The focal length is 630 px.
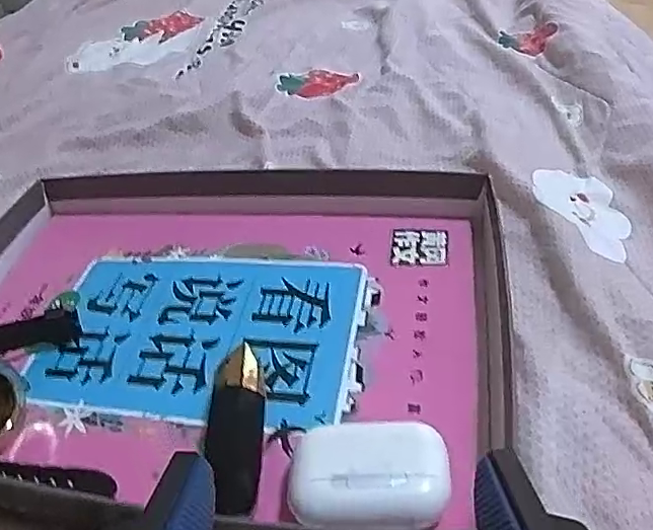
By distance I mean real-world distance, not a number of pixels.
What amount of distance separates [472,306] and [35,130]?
1.410 ft

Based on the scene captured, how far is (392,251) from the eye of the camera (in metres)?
0.34

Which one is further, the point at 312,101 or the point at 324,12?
the point at 324,12

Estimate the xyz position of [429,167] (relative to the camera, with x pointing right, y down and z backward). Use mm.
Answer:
(72, -69, -431)

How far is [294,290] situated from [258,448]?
111 mm

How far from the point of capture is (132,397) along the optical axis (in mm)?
274

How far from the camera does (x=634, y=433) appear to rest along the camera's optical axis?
244 millimetres

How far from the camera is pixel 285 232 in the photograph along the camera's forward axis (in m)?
0.37

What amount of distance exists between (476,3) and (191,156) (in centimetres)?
42.1

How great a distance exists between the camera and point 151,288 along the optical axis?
337 mm

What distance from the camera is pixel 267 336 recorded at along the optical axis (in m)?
0.30

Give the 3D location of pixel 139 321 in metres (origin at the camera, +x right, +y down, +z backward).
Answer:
(-0.098, 0.029, -0.315)

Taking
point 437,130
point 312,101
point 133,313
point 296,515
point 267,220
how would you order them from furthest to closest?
point 312,101 > point 437,130 > point 267,220 > point 133,313 > point 296,515

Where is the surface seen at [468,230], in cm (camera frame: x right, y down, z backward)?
(8.2, -2.0, -35.1)

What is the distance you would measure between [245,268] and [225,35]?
1.320 feet

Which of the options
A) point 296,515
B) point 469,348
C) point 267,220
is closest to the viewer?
point 296,515

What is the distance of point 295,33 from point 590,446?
0.53 m

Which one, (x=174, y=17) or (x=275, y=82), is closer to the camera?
(x=275, y=82)

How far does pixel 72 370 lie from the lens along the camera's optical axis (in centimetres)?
29.1

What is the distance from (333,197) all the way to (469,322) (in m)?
0.12

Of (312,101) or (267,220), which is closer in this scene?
(267,220)

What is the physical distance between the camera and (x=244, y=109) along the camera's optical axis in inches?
19.46

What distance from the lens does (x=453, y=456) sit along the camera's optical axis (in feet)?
0.77
